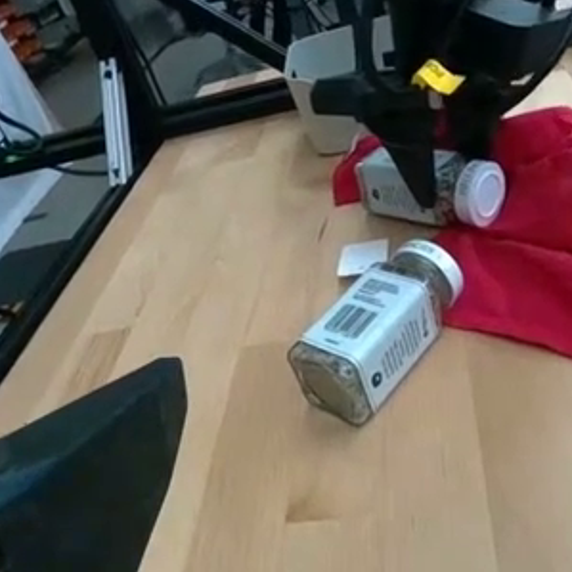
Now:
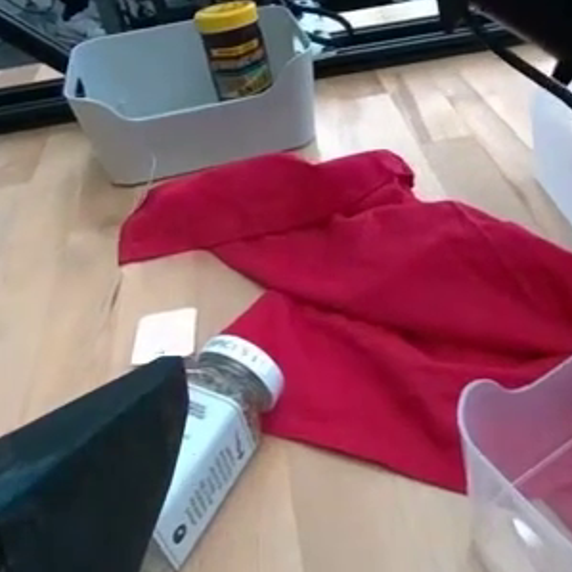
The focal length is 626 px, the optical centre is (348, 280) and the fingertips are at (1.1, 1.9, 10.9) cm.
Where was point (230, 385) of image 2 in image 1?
[419, 274]
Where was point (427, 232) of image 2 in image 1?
out of view
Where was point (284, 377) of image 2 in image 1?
[463, 281]
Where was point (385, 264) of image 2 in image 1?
[558, 197]
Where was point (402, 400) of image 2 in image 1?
[569, 299]
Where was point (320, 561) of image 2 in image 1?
[491, 412]
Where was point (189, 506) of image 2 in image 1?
[384, 359]
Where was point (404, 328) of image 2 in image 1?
out of view
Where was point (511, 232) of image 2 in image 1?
out of view
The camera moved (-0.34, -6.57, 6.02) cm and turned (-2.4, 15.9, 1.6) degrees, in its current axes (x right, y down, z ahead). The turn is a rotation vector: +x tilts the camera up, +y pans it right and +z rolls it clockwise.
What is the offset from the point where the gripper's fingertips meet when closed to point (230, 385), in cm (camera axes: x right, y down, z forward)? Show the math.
Same point in image 1: (419, 274)
Lens distortion: small
Without the rotation = (419, 274) rotated by (2.4, -15.9, -1.6) degrees = (243, 248)
Shift in y = 248 - 385 = -137 px
Pixels from centre = 248 - 280 = -32 px
Depth = (focal length * move down - pixels from centre * move ahead) / shift = (626 * (-6.57) - (-32) * 6.02) / (-137) = (-4112.82 - (-192.64)) / (-137) = -3920.18 / (-137) = 28.6 cm
Right of the camera = (x - centre x) * depth / focal length = (230 - 348) * 28.6 / 626 = -5.4 cm
Down from the camera = (y - centre y) * depth / focal length = (385 - 280) * 28.6 / 626 = 4.8 cm
From the fingertips = (right, down, depth) - fingertips = (-5.4, 4.8, 28.6) - (1.1, 1.9, 10.9) = (-6.5, 2.9, 17.7) cm
Between the fingers? no
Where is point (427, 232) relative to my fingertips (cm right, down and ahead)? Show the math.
Same point in image 1: out of view, so can't triangulate
Depth ~ 35.4 cm
Right of the camera = (x - centre x) * depth / focal length = (427 - 348) * 35.4 / 626 = 4.5 cm
Down from the camera = (y - centre y) * depth / focal length = (232 - 280) * 35.4 / 626 = -2.7 cm
From the fingertips = (right, down, depth) - fingertips = (4.5, -2.7, 35.4) - (1.1, 1.9, 10.9) = (3.4, -4.6, 24.5) cm
Between the fingers? no
